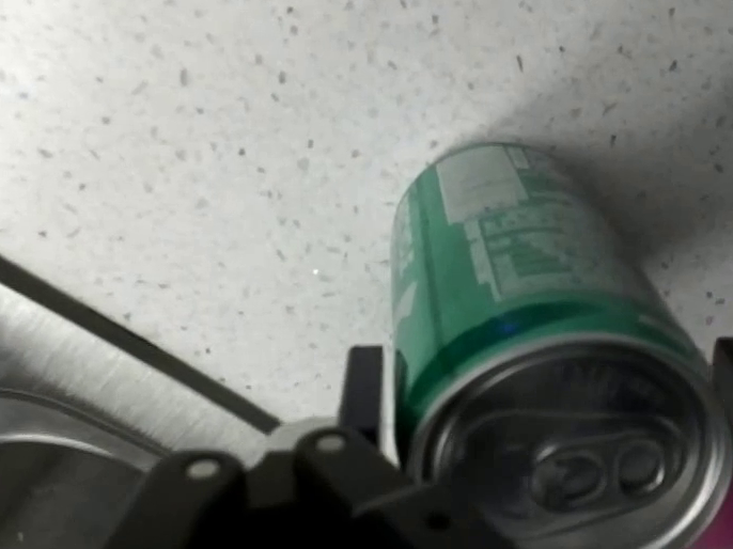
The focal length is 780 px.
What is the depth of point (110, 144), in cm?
20.7
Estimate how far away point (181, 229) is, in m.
0.219
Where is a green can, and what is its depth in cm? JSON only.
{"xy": [558, 413], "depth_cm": 13.2}
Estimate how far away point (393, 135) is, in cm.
20.7
